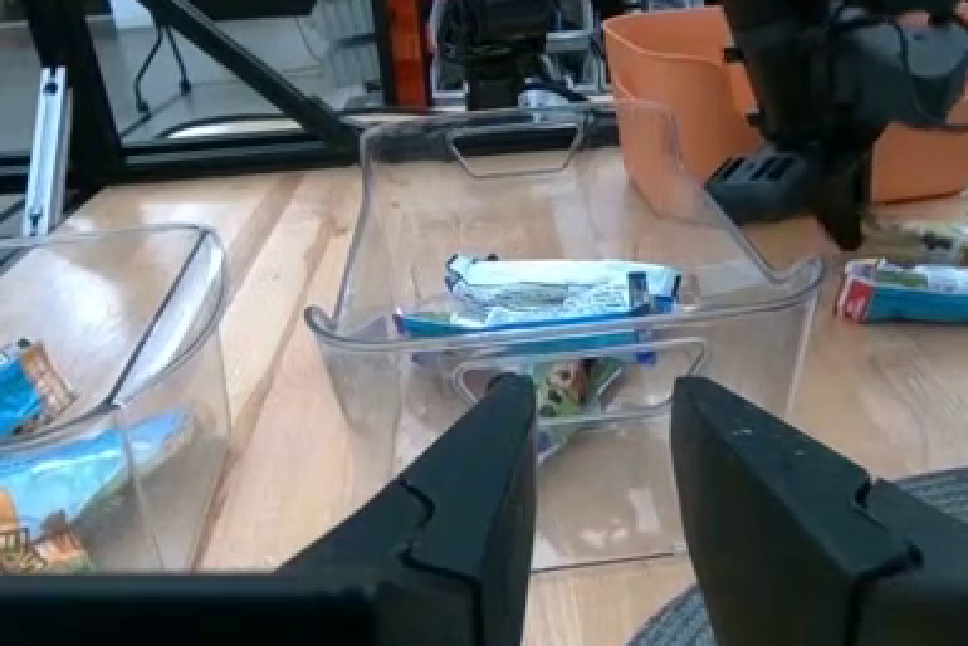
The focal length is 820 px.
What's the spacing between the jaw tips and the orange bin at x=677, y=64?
409 mm
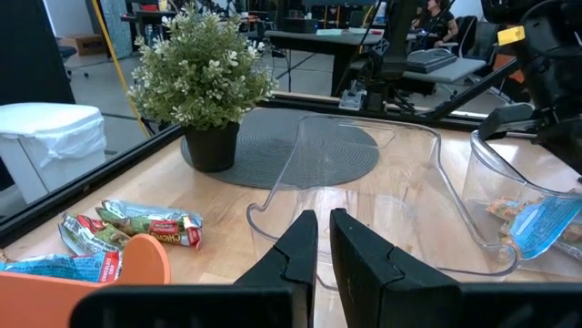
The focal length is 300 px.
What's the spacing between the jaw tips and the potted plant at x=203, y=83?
307 mm
